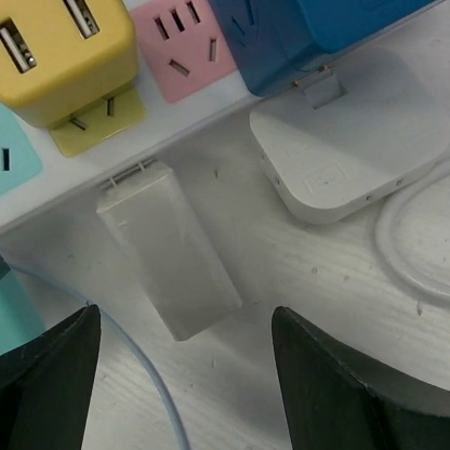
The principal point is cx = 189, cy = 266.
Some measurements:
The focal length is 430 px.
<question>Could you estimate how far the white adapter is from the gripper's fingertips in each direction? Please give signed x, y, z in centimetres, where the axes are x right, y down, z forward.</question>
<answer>(6.0, -6.4, 0.7)</answer>
